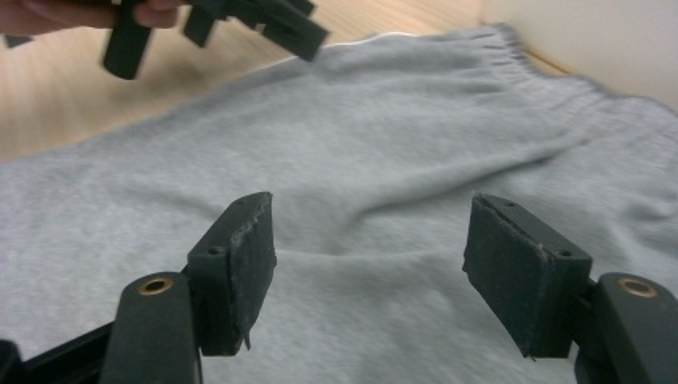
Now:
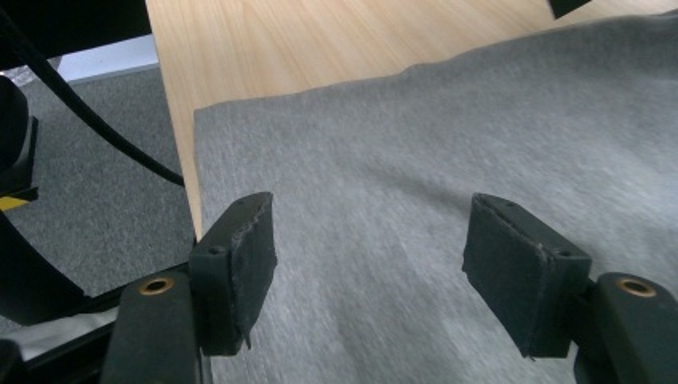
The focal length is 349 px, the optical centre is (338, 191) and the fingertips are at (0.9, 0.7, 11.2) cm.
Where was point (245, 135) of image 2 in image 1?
[29, 182]
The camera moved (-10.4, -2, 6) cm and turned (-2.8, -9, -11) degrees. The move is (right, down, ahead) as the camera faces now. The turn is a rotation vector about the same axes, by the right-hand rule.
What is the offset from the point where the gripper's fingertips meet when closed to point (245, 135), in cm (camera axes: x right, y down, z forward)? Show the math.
Match in image 1: (29, 182)
Lens distortion: small
With the camera's turn undone = (29, 182) rotated by (2.8, 9, 11) degrees = (122, 119)
Shift in x = 122 - 245 = -123 px
Pixels from centre = 122 - 338 = -216 px
Depth = (focal length * move right - pixels from centre * move ahead) / shift = (349 * (-10.4) - (-216) * 6) / (-123) = (-3629.6 - (-1296)) / (-123) = -2333.6 / (-123) = 19.0 cm
Right of the camera = (x - centre x) * depth / focal length = (245 - 338) * 19.0 / 349 = -5.1 cm
Down from the camera = (y - centre y) * depth / focal length = (135 - 191) * 19.0 / 349 = -3.0 cm
Offset = (right, down, depth) - fingertips = (-5.1, -3.0, 19.0) - (0.9, 0.7, 11.2) = (-6.0, -3.7, 7.8) cm
Between the fingers? no
